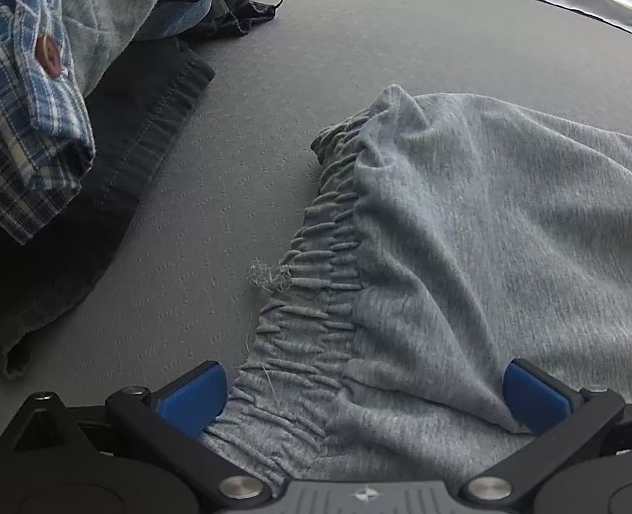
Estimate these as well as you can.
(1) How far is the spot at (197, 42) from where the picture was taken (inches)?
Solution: Approximately 11.6 inches.
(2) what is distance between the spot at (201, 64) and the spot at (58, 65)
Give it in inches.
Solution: About 6.7 inches, straight-line.
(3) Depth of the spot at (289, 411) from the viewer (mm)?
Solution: Estimated at 135 millimeters.
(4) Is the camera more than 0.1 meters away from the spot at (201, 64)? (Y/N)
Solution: Y
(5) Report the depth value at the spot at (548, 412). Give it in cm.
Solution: The depth is 9.5 centimeters.
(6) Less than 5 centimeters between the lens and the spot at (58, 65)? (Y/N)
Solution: N
